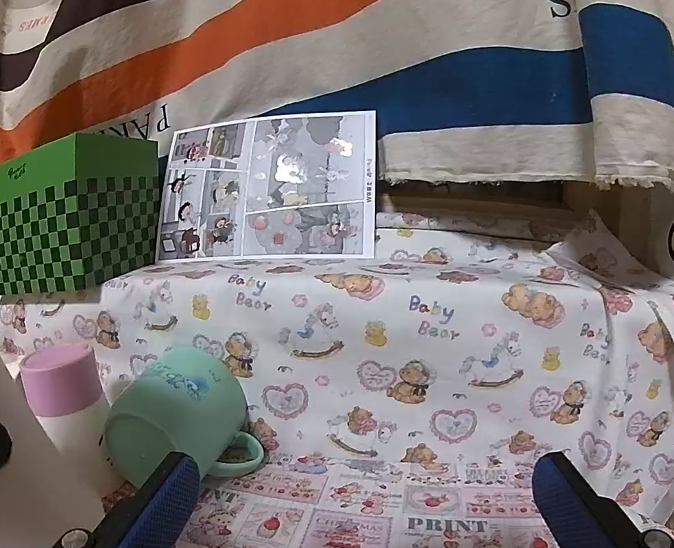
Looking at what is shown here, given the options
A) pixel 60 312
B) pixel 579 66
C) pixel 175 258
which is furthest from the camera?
pixel 175 258

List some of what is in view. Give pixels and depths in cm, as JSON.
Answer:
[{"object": "striped cloth", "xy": [303, 32], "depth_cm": 37.5}]

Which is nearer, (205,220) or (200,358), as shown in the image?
(200,358)

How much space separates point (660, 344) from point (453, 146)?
23.3 cm

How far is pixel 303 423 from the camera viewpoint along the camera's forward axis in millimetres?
302

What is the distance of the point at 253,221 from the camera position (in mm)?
388

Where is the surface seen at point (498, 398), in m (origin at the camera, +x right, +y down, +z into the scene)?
(0.121, 0.091, 0.270)

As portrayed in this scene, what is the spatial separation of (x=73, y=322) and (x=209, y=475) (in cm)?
19.1

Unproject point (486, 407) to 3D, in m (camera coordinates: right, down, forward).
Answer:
(0.113, 0.099, 0.274)

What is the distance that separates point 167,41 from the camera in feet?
1.28

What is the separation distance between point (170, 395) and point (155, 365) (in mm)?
43

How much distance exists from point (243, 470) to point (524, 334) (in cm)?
23.2

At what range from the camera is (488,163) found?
0.29 meters

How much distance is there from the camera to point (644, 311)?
235 mm

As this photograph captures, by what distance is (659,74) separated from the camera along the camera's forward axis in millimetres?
166

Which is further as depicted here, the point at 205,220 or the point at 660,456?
the point at 205,220

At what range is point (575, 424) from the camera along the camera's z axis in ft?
0.86

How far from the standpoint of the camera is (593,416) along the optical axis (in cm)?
25.2
